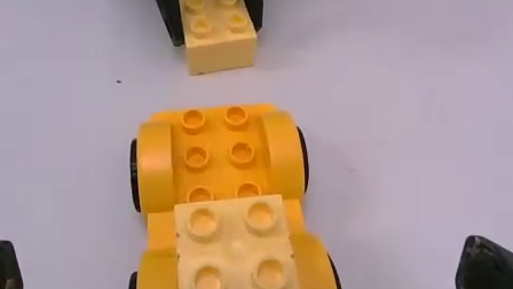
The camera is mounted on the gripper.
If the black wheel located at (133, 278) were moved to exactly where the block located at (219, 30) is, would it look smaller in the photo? yes
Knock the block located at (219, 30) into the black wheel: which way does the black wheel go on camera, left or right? left
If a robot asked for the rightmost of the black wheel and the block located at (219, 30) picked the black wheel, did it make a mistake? yes
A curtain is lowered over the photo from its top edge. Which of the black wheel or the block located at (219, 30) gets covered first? the block
